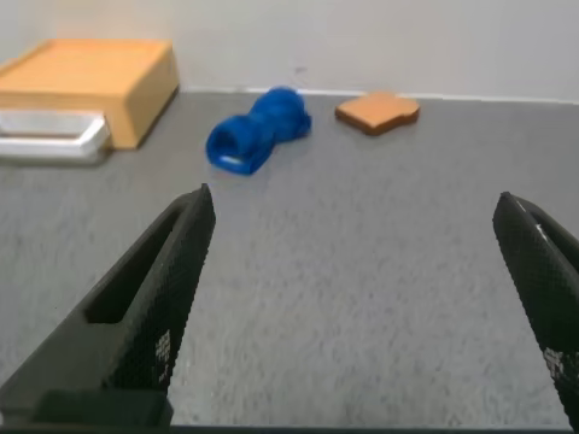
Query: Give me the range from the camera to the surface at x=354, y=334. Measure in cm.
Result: 31.2
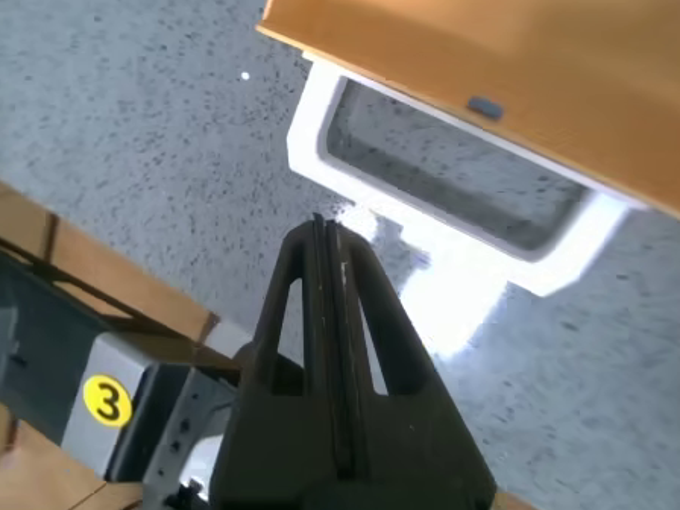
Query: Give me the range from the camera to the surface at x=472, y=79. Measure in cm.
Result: 24.2
